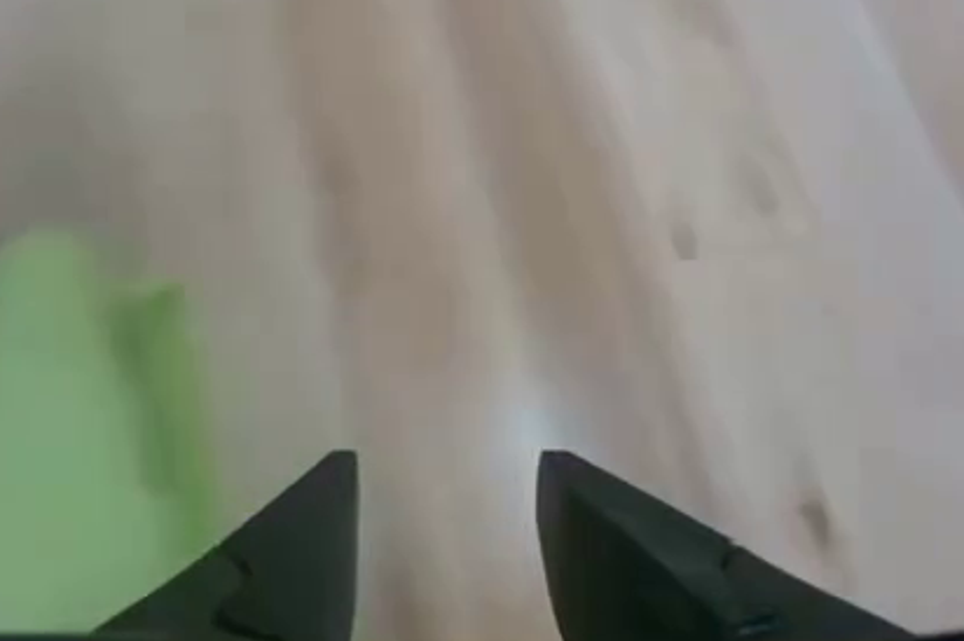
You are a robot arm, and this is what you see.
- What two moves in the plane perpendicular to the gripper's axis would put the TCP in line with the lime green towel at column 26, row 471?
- Left 9.0 centimeters and down 3.1 centimeters.
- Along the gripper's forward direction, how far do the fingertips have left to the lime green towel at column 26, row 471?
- 5.5 centimeters.
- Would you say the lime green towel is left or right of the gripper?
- Left.
